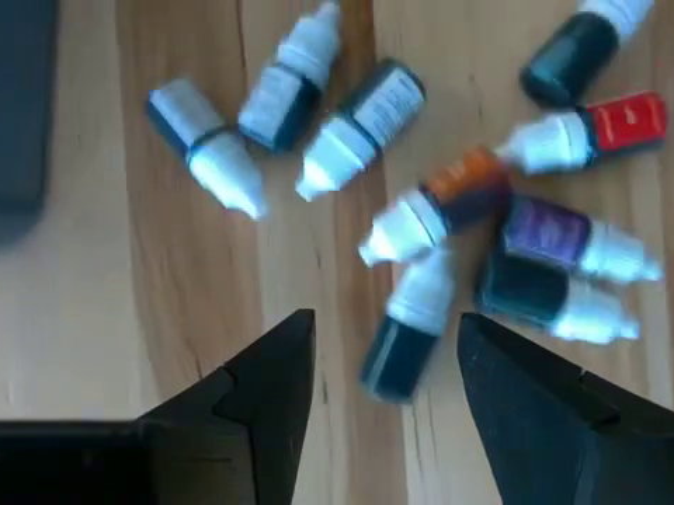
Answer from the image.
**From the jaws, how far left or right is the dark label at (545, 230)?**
Right by 4.4 cm.

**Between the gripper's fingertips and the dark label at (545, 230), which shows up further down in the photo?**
The gripper's fingertips.

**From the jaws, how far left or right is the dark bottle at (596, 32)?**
Right by 5.9 cm.

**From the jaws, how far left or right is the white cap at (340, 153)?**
Left by 1.4 cm.

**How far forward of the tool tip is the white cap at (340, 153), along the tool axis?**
4.0 cm.

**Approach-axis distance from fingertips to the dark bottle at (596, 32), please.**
4.7 cm.

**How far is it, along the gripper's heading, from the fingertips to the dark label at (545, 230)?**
2.8 cm.

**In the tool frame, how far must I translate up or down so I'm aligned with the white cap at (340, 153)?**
Up by 3.8 cm.

